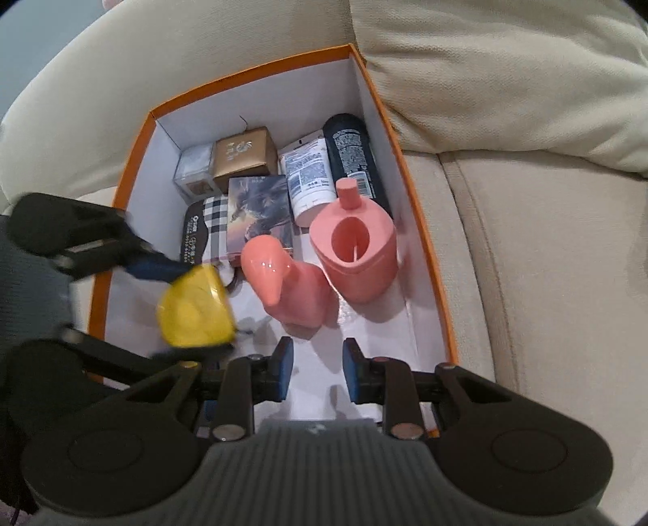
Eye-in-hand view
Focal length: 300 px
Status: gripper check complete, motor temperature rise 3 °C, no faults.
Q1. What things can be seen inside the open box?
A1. There are two pink objects, a black container, a white tube, a few small boxes and a black-and-white checked item.

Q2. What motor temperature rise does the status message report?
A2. 3 °C

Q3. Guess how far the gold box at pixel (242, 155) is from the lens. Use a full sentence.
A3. The gold box at pixel (242, 155) appears at a camera distance of 0.257 m.

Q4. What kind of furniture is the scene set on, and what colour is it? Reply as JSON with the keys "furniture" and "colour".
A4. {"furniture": "sofa", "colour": "beige"}

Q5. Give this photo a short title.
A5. Open box of small items

